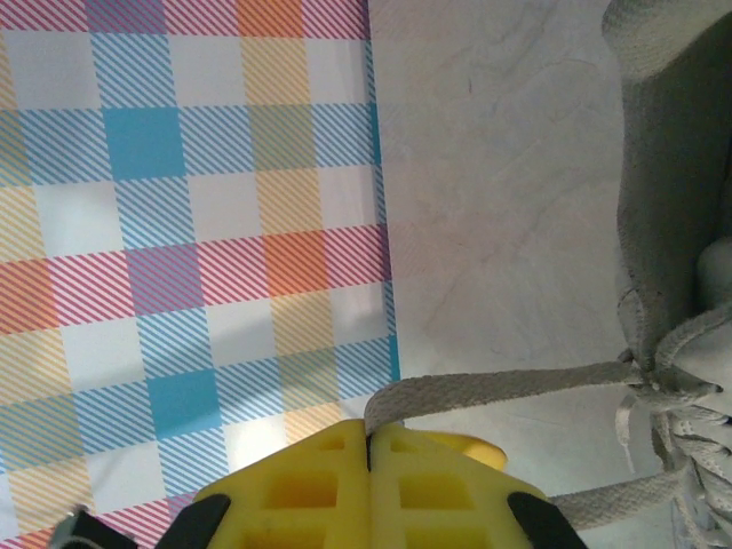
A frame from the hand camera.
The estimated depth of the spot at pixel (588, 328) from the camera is 0.292 m.
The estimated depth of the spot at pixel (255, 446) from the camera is 0.652 m.
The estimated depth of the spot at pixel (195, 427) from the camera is 0.621 m.
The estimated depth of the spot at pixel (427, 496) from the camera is 0.073 m.
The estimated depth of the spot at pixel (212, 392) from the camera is 0.624 m.
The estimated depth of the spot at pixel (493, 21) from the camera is 0.341 m.
